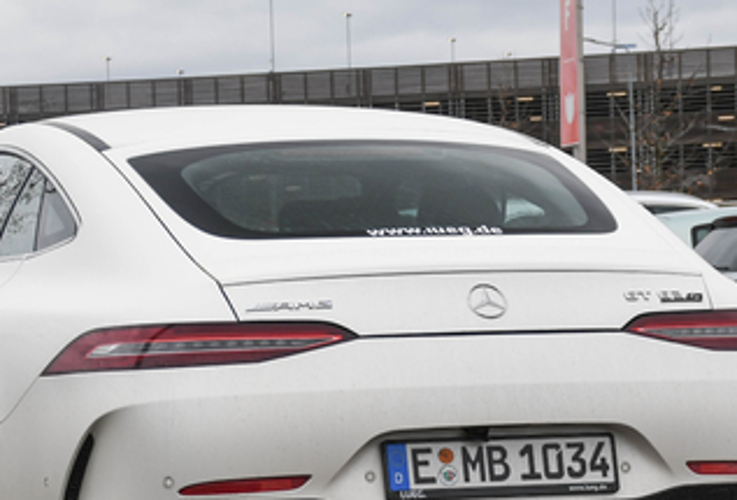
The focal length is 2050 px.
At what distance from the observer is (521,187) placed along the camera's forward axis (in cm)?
525

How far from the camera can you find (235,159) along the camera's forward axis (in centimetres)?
512

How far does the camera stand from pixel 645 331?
15.5ft

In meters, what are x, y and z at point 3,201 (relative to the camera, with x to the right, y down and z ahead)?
(-1.01, -0.14, 5.62)

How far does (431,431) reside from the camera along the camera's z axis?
14.8 ft

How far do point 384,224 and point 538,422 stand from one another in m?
0.66

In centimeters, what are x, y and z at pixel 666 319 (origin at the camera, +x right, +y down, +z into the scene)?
(68, 16, 476)

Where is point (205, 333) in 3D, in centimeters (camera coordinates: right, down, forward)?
(-35, 18, 445)

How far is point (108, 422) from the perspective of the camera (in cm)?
443

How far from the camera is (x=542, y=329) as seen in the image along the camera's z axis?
182 inches

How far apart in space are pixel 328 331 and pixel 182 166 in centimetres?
80

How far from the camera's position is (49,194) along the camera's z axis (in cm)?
527

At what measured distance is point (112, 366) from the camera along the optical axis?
14.7 feet

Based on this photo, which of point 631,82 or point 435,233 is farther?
point 631,82

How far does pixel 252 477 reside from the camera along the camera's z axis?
4387 millimetres

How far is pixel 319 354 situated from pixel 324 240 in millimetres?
384

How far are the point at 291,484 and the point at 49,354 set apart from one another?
647mm

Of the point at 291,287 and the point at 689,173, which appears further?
the point at 689,173

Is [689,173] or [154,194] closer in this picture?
[154,194]

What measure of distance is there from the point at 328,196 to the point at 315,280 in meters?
0.49

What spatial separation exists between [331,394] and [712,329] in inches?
38.0
